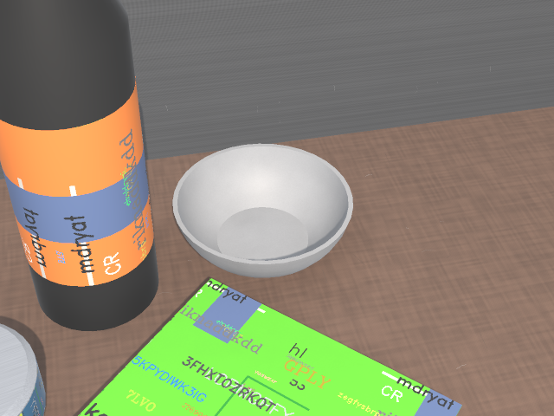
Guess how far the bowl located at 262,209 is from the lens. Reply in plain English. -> Somewhere near 22.5 in.
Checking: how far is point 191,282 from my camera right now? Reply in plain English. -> The depth is 20.7 in.
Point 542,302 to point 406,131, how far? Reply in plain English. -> Around 7.4 in, point to point.
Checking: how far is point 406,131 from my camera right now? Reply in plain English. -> Approximately 25.5 in.
